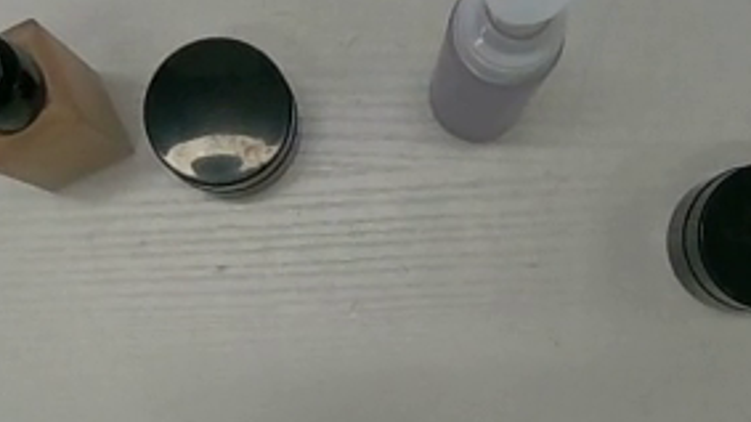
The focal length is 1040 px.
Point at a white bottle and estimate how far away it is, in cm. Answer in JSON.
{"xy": [502, 49], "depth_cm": 25.0}
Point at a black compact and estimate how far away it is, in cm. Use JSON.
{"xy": [218, 102], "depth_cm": 30.5}
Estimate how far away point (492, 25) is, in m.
0.24
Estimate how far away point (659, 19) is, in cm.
33.6
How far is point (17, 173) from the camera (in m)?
0.29
